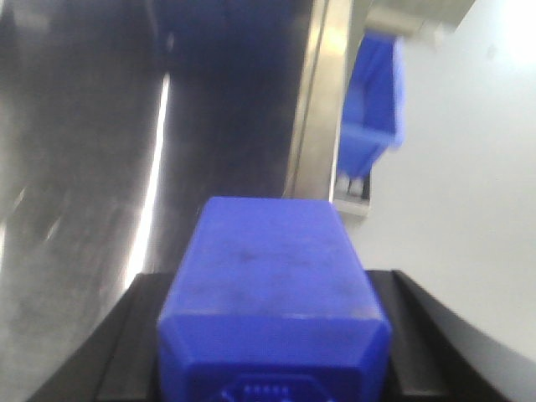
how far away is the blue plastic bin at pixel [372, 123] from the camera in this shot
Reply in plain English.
Approximately 994 mm.

